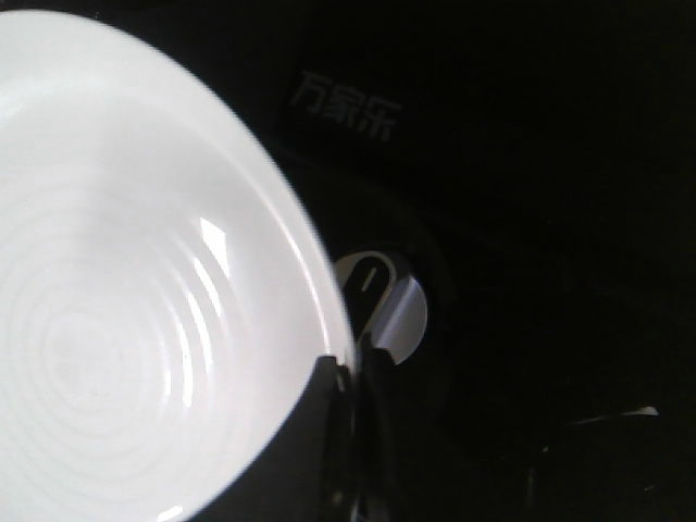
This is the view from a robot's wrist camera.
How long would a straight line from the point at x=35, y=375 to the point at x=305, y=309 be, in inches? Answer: 3.1
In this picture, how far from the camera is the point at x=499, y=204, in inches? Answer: 7.5
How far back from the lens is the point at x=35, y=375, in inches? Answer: 5.7
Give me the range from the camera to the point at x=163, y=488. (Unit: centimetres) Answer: 14.4
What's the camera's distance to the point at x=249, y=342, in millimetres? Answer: 134
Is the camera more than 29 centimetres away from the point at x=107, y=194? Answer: No.
